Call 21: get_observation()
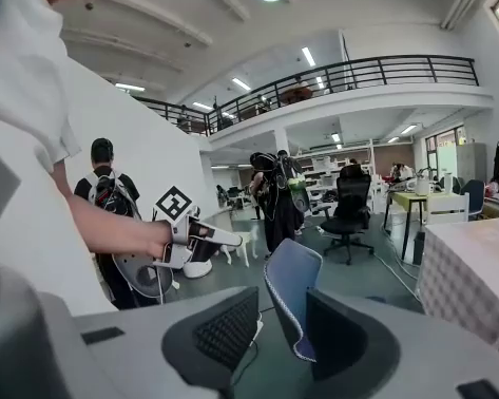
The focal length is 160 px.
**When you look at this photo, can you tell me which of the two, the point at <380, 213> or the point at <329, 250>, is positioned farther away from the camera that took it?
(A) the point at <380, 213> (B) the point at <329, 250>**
A

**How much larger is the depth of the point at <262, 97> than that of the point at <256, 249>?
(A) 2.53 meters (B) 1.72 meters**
B

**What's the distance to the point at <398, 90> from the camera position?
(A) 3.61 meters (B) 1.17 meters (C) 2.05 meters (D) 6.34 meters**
C

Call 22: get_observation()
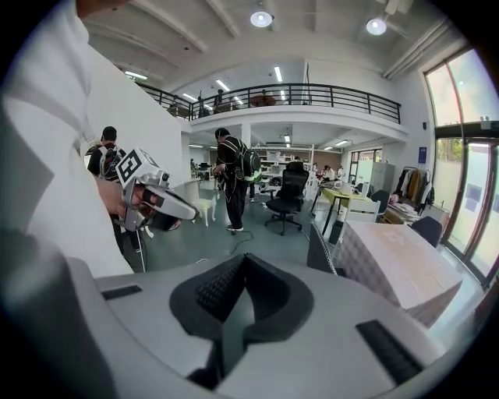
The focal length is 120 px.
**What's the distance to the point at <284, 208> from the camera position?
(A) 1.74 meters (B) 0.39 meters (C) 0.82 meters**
A

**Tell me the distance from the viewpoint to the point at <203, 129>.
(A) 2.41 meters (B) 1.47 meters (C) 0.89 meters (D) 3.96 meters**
D

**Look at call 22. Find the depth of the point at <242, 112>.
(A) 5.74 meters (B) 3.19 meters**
B

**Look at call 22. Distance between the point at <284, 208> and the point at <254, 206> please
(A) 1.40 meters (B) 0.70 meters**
A

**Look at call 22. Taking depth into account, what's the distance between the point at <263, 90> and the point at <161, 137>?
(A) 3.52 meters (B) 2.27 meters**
A

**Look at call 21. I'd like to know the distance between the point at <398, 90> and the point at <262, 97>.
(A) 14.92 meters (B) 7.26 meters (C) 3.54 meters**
C

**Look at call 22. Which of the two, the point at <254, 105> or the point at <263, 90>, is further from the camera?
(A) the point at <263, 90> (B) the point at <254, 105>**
B

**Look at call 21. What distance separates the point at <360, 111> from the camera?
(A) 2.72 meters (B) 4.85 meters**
A

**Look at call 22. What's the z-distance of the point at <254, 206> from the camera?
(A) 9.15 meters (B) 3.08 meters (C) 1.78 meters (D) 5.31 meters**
B

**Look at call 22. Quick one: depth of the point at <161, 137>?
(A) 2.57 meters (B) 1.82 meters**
B

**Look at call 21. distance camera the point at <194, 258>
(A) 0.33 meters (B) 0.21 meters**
A

